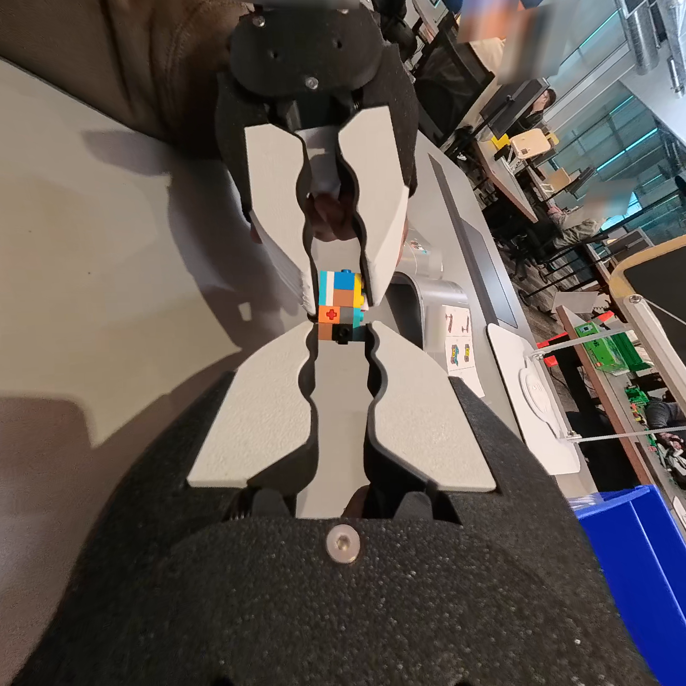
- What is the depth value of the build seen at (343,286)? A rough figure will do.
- 13 cm.
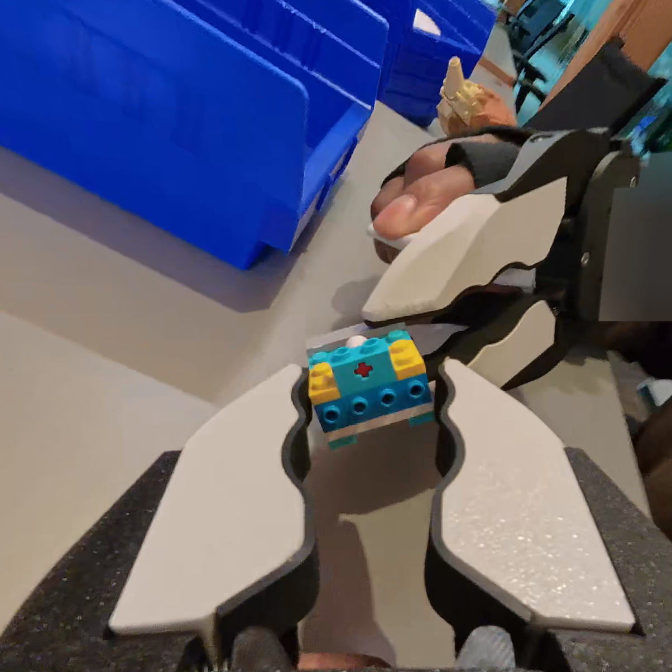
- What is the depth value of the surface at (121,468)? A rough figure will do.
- 16 cm.
